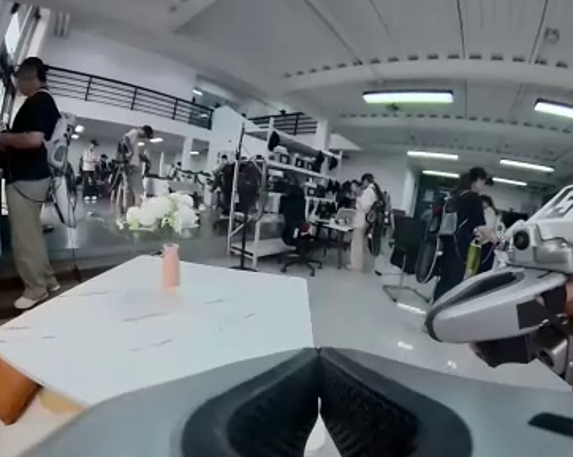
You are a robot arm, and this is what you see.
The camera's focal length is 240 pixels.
Depth check: which is nearer the camera, pixel (x=409, y=84) or pixel (x=450, y=71)? pixel (x=450, y=71)
Looking from the camera, how much further away is pixel (x=296, y=233) than pixel (x=182, y=331)? [metres] approx. 2.92 m
Is pixel (x=472, y=285) nearer to the camera than pixel (x=249, y=203), or the other way round? pixel (x=472, y=285)
